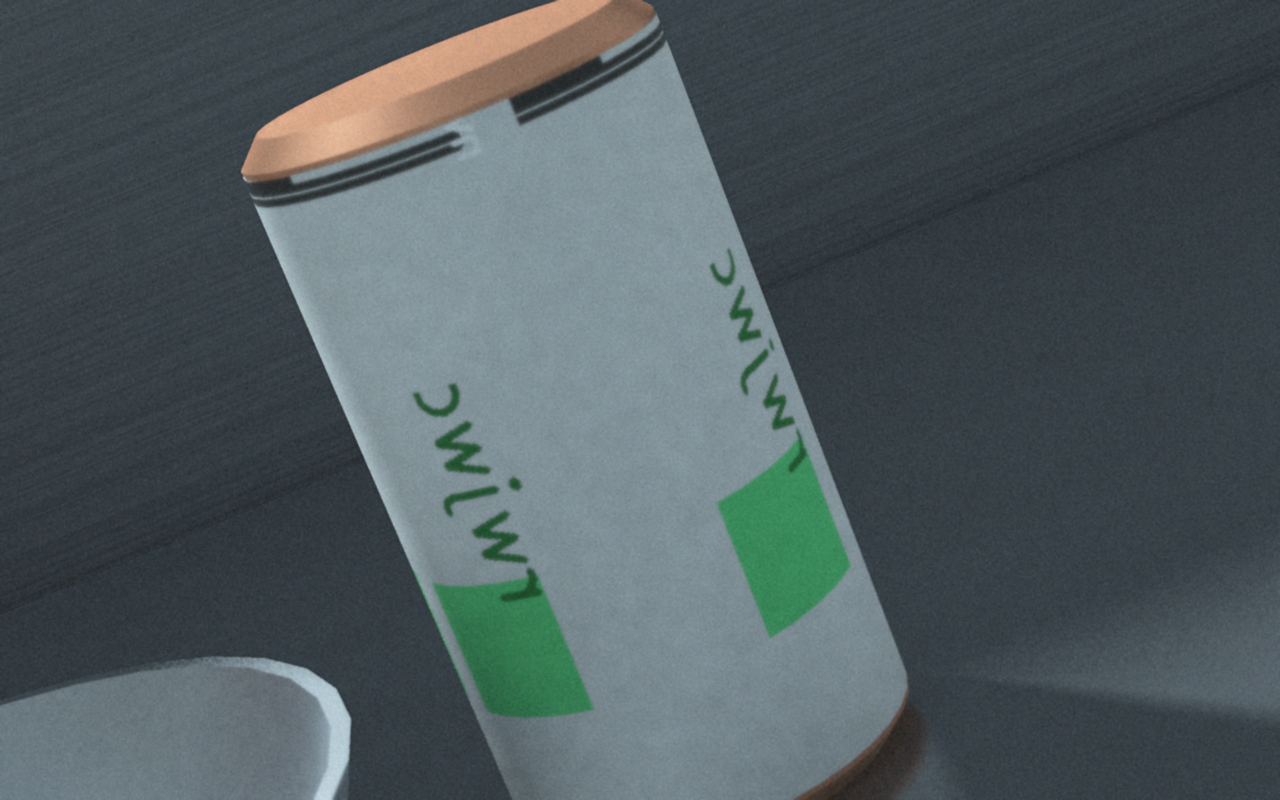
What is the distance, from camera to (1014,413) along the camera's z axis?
0.501 meters

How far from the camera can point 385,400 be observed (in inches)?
13.72

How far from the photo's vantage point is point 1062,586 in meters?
0.408

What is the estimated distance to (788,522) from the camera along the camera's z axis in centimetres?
35.7

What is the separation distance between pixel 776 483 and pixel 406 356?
0.190 ft

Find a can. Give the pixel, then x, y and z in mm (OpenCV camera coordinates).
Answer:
[582,414], at (-8, 2, 340)

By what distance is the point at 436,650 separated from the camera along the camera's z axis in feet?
1.630

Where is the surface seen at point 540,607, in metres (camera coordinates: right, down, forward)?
(-0.014, 0.030, 0.350)

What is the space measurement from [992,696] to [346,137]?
5.27 inches

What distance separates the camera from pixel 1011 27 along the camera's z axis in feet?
2.274

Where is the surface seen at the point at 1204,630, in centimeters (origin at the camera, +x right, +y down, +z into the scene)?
(8.7, 3.5, 37.2)

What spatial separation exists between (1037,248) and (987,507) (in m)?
0.173

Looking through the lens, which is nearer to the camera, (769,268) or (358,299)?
(358,299)

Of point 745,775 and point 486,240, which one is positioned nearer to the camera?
point 486,240

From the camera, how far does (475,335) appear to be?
1.107 ft

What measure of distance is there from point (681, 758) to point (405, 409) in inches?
2.57

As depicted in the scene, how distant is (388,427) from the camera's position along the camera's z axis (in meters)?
0.351

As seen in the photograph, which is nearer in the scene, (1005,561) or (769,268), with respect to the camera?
(1005,561)
